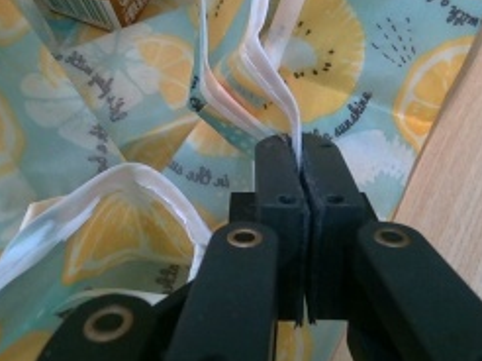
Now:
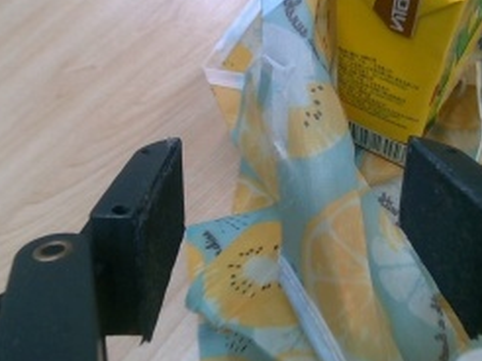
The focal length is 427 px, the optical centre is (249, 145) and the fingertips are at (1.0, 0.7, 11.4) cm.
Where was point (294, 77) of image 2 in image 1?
out of view
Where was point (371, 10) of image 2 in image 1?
out of view
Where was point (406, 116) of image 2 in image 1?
out of view
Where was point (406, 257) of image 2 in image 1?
[70, 93]
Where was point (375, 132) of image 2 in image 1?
out of view
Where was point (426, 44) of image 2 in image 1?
out of view
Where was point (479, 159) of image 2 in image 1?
[203, 9]
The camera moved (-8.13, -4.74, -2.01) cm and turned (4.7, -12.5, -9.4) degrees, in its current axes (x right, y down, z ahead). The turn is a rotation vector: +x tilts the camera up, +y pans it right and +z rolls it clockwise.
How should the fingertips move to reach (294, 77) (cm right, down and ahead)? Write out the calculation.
Match in image 1: out of view, so can't triangulate
Depth ≈ 13.4 cm
Right of the camera = (x − centre x) × depth ÷ focal length = (294 − 249) × 13.4 ÷ 427 = 1.4 cm
Down from the camera = (y − centre y) × depth ÷ focal length = (77 − 145) × 13.4 ÷ 427 = -2.1 cm
Offset = (right, down, depth) − fingertips = (1.4, -2.1, 13.4) − (1.0, 0.7, 11.4) = (0.4, -2.8, 2.0) cm
Would closing now pinch that exact spot? no
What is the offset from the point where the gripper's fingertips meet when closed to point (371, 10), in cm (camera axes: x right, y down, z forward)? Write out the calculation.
Match in image 1: out of view, so can't triangulate
Depth ≈ 14.0 cm
Right of the camera = (x − centre x) × depth ÷ focal length = (371 − 249) × 14.0 ÷ 427 = 4.0 cm
Down from the camera = (y − centre y) × depth ÷ focal length = (10 − 145) × 14.0 ÷ 427 = -4.4 cm
Offset = (right, down, depth) − fingertips = (4.0, -4.4, 14.0) − (1.0, 0.7, 11.4) = (3.0, -5.1, 2.6) cm
Would closing now pinch that exact spot? no
